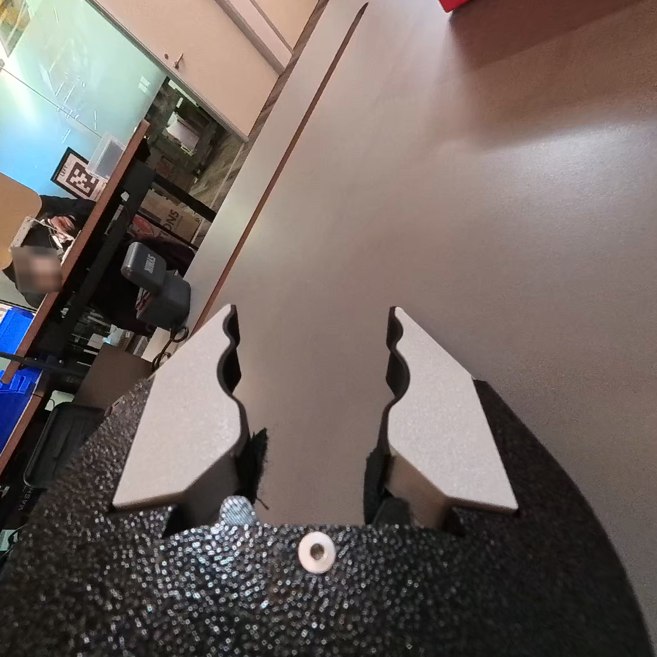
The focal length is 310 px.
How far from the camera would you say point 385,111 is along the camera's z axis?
263 mm

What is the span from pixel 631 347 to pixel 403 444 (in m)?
0.083

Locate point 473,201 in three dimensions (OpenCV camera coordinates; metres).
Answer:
(0.073, -0.064, 0.164)

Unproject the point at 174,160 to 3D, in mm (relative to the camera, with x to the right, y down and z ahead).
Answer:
(-2082, -2244, 4136)

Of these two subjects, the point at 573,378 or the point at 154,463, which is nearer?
the point at 154,463

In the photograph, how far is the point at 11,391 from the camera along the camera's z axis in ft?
4.071

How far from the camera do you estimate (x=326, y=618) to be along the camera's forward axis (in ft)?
0.136

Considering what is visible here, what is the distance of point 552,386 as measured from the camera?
108 millimetres

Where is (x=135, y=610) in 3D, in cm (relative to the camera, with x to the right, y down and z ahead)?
(-2.7, 4.0, 4.1)

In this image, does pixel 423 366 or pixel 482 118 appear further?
pixel 482 118

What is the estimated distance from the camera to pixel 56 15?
8.504 feet

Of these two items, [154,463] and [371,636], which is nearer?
[371,636]

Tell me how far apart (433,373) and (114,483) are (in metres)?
0.084

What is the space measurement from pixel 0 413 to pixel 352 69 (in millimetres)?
1793

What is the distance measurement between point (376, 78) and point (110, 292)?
1.707 m

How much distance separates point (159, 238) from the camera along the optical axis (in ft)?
6.114

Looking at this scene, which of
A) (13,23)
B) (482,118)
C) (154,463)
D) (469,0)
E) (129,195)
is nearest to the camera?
(154,463)

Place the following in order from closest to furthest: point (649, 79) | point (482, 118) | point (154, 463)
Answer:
1. point (154, 463)
2. point (649, 79)
3. point (482, 118)

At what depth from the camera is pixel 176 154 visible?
406.2 cm

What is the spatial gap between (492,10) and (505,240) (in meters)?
0.191

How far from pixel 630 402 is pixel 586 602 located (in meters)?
0.070

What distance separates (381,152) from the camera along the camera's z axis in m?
0.242

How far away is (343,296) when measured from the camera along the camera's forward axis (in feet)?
0.664
